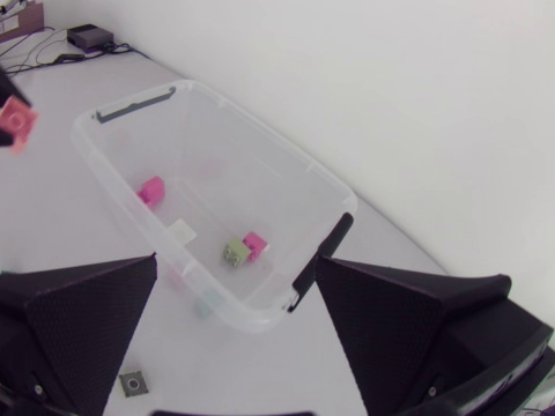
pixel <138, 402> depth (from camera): 212 mm
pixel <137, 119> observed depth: 288 mm
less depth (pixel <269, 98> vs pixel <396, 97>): pixel <396, 97>
